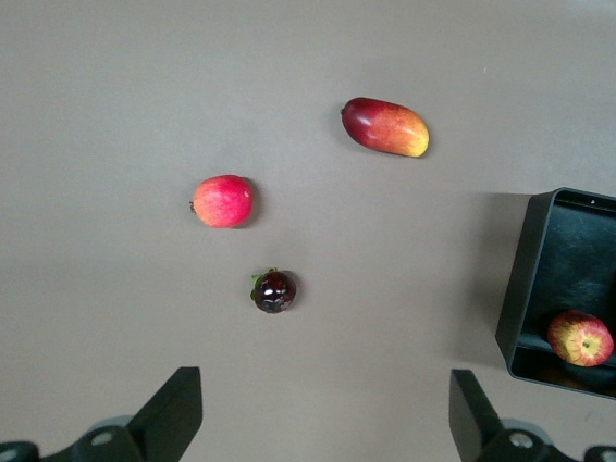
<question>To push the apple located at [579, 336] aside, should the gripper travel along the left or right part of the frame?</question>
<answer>right</answer>
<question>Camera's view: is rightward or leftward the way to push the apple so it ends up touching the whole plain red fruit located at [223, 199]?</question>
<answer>leftward</answer>
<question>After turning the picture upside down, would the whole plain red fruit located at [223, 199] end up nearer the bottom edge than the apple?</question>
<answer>yes</answer>
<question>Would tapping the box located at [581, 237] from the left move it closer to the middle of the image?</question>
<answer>no</answer>
